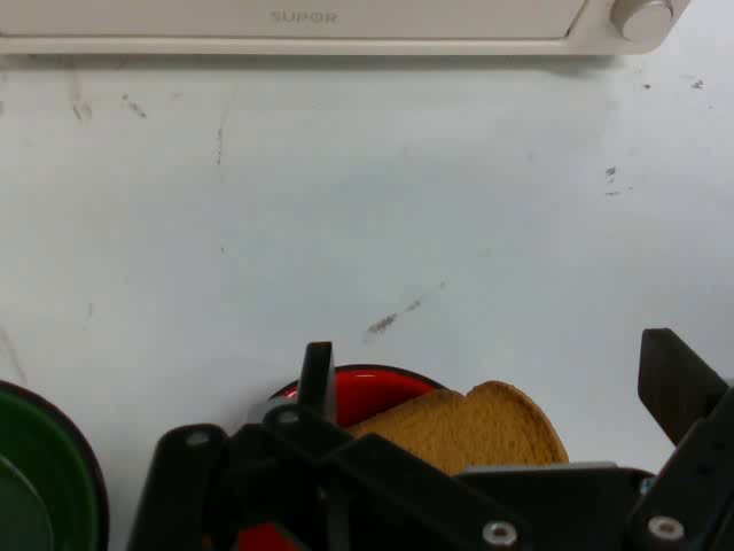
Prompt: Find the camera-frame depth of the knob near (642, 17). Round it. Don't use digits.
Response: fifty-one centimetres

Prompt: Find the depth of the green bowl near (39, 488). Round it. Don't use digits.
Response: thirty-five centimetres

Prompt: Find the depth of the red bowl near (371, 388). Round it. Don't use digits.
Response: thirty-seven centimetres

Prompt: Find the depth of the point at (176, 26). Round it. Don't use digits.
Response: forty-eight centimetres

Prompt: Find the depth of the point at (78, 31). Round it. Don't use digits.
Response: forty-seven centimetres

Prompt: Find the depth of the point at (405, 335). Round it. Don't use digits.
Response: forty-five centimetres

